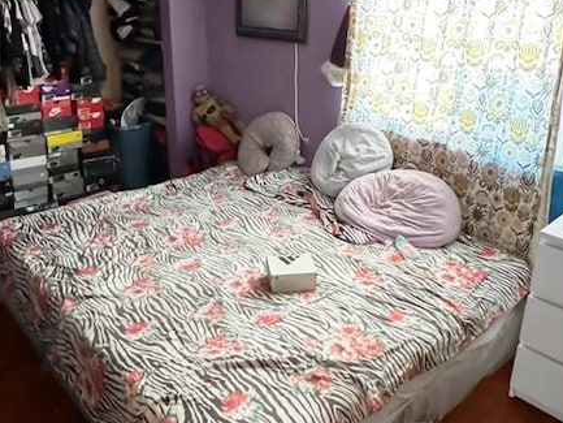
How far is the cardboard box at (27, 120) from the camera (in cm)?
361.9
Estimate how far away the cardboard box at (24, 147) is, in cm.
365.8
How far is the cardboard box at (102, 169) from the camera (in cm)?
407.0
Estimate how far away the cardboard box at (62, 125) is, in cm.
378.7
